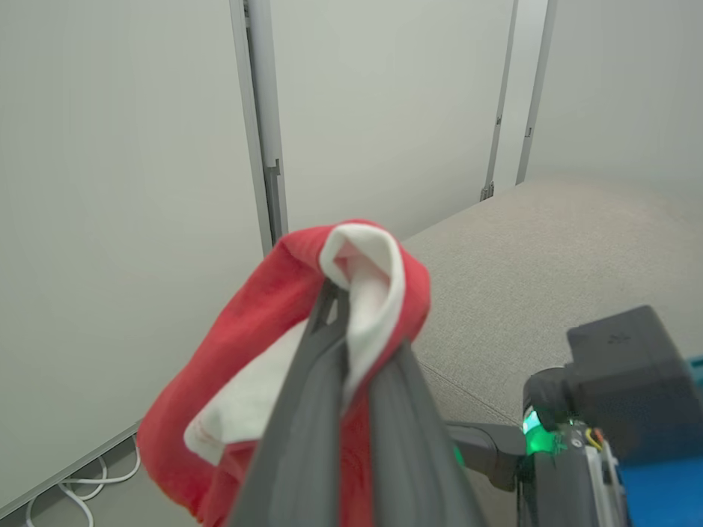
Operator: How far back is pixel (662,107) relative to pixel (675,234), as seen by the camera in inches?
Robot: 11.1
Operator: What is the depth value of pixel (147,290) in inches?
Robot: 24.7
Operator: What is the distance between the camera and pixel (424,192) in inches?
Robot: 46.7
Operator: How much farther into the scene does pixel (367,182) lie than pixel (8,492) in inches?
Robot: 15.8
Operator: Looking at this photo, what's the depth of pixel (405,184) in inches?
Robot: 43.0
